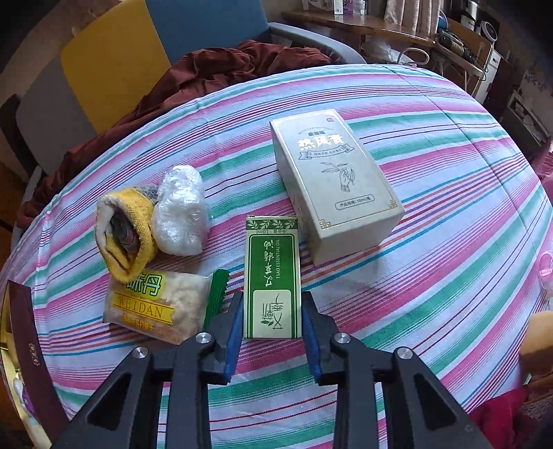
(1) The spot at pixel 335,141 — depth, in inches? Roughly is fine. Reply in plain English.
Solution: Somewhere near 5 in.
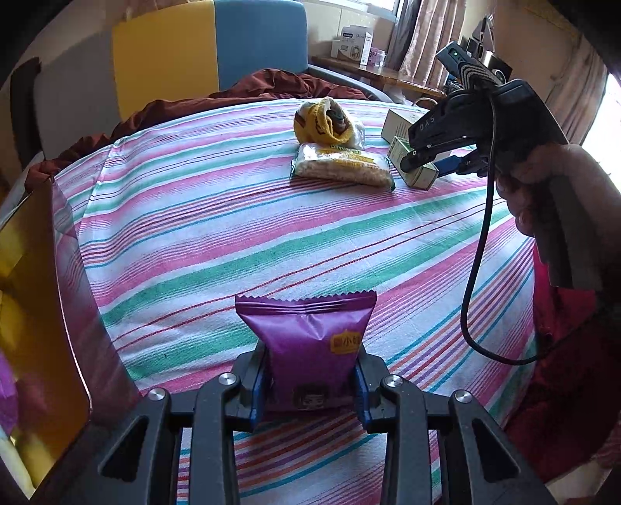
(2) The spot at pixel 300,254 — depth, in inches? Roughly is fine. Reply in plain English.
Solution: Somewhere near 6 in.
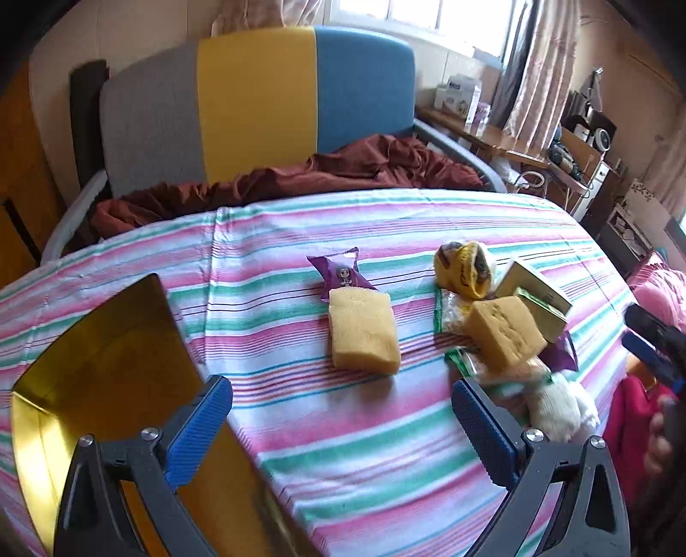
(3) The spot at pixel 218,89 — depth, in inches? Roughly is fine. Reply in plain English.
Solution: Somewhere near 21 in.
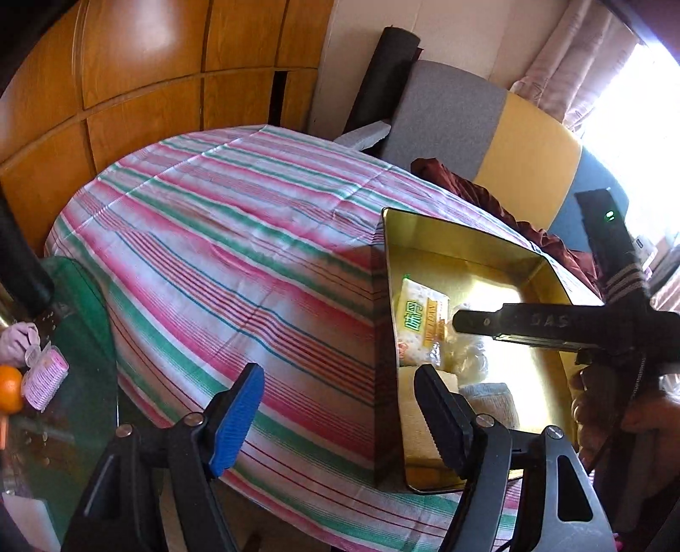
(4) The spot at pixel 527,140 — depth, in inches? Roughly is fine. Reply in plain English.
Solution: Somewhere near 26 in.
